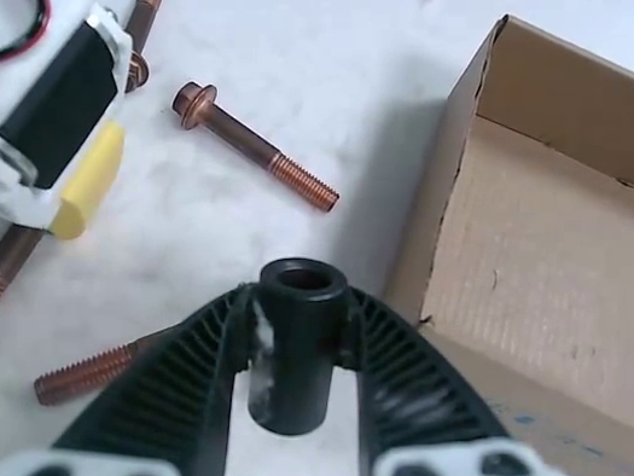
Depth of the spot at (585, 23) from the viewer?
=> roughly 31.3 centimetres
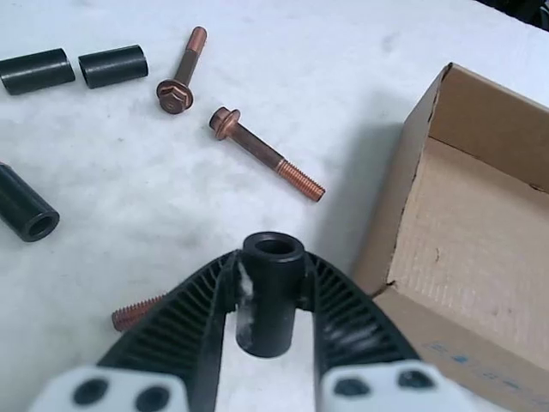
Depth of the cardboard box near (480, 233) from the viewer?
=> roughly 22.1 centimetres
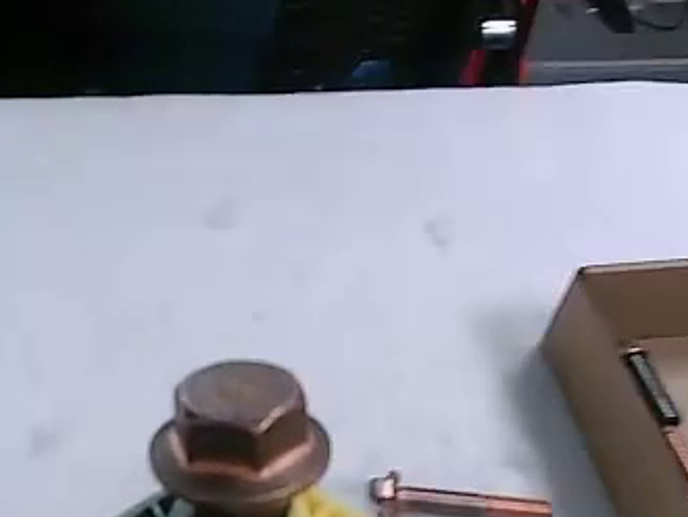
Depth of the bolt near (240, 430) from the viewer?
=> roughly 10.5 centimetres
